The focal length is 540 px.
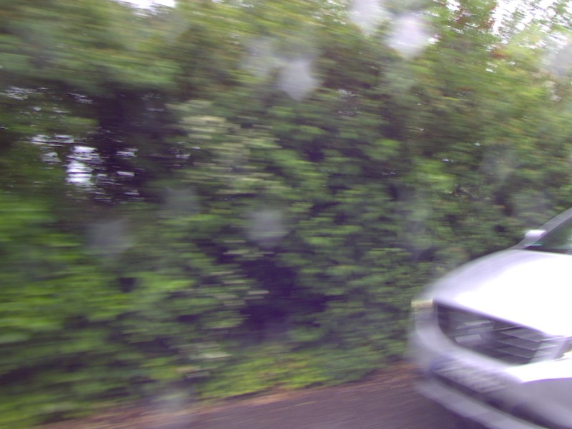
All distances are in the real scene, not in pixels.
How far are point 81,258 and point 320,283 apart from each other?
6.34 ft

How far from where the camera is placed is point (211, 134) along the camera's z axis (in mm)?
4319

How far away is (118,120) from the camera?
4705 millimetres

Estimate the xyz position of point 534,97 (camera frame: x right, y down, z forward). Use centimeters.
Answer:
(285, -128, 595)

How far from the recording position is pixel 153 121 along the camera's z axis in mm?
5093

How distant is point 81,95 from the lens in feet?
12.1

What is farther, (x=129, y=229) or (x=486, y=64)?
(x=486, y=64)

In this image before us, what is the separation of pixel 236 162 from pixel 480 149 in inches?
108

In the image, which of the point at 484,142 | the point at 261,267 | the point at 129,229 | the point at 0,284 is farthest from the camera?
the point at 484,142

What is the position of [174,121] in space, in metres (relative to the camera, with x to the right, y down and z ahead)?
(-0.88, -0.71, 4.33)

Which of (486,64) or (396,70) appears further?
(486,64)

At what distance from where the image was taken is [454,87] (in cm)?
492

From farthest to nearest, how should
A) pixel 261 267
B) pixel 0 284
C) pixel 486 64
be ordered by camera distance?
pixel 486 64
pixel 261 267
pixel 0 284

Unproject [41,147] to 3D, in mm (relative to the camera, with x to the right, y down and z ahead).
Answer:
(-1629, -432, 3722)

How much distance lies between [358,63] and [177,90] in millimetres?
1685

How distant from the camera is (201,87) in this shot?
4379 millimetres

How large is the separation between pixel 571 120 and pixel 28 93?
5.97 m

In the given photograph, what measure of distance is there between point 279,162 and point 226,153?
0.43 m

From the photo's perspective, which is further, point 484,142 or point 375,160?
point 484,142

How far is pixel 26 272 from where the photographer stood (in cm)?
381

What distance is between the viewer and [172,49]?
14.6 feet

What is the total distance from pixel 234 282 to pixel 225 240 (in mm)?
338

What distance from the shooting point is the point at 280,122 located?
447 cm
